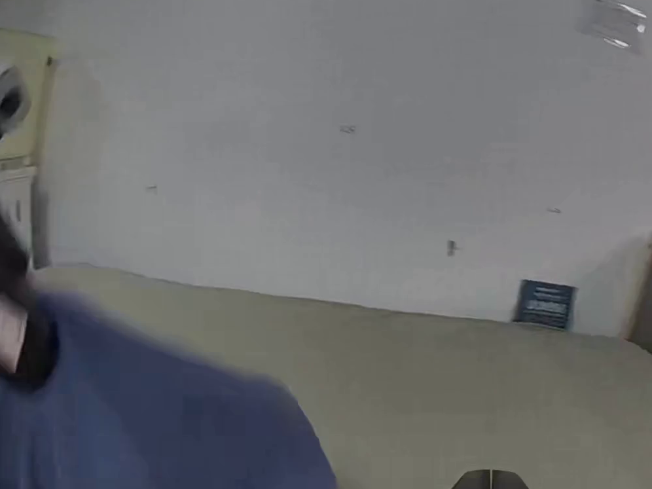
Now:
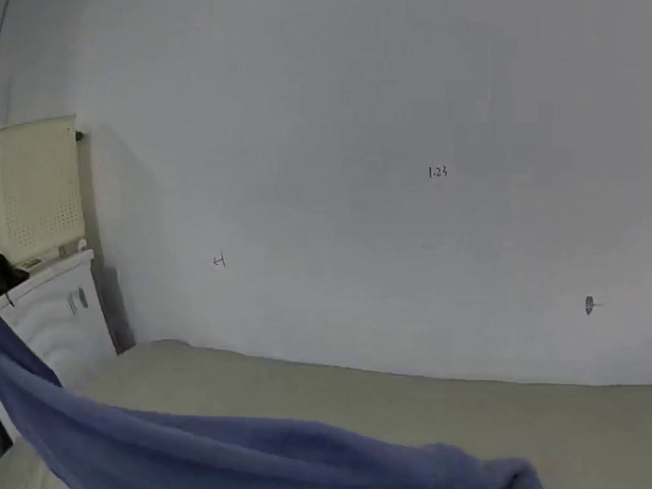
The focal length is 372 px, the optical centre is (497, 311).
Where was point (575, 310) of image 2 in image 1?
[439, 252]
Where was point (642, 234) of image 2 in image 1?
[497, 194]
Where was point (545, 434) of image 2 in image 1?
[404, 335]
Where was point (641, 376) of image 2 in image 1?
[495, 314]
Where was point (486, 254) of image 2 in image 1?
[372, 197]
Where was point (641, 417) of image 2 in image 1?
[487, 335]
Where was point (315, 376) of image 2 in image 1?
[216, 292]
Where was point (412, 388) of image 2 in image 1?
[298, 303]
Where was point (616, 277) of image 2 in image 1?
[474, 226]
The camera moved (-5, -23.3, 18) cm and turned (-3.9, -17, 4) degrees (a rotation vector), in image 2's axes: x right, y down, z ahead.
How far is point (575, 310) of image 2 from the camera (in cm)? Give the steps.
In image 1: (439, 252)
Lens distortion: small
With the camera's turn undone = (439, 252) rotated by (3.9, 17, -4) degrees = (545, 226)
Parallax in y = 226 - 310 = -84 px
Pixels from centre = 226 - 311 = -85 px
Depth = (focal length × move down - pixels from centre × move ahead) / parallax = (372 × (-23.3) - (-85) × 18) / (-84) = (-8667.6 - (-1530)) / (-84) = -7137.6 / (-84) = 85.0 cm
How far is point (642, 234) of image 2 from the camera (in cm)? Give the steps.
In image 1: (497, 194)
Lens distortion: too large to triangulate
Estimated depth ≈ 75.8 cm
